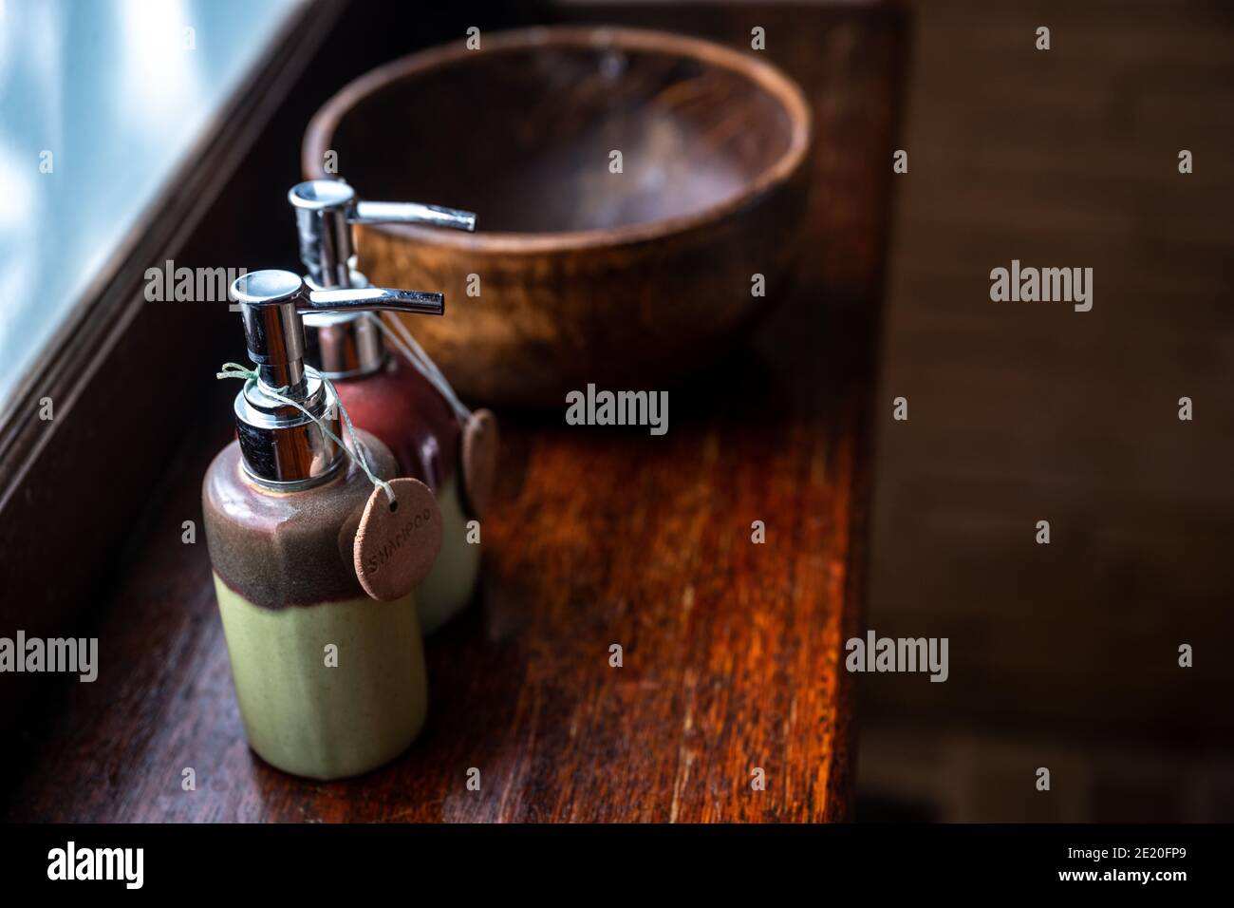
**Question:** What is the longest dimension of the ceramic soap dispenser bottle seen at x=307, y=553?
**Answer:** 0.167 m

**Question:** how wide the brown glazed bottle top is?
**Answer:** 0.065 m

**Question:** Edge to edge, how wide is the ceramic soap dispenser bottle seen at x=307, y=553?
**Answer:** 0.071 m

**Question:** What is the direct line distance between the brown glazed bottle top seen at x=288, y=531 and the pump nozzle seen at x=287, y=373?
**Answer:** 0.052 m

